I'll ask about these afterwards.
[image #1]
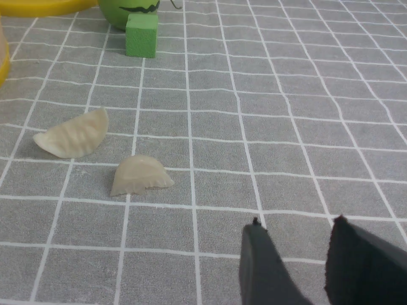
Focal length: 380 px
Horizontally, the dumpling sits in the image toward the left.
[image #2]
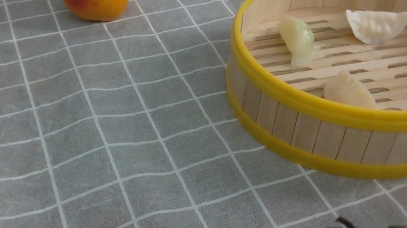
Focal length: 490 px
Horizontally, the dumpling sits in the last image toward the right.
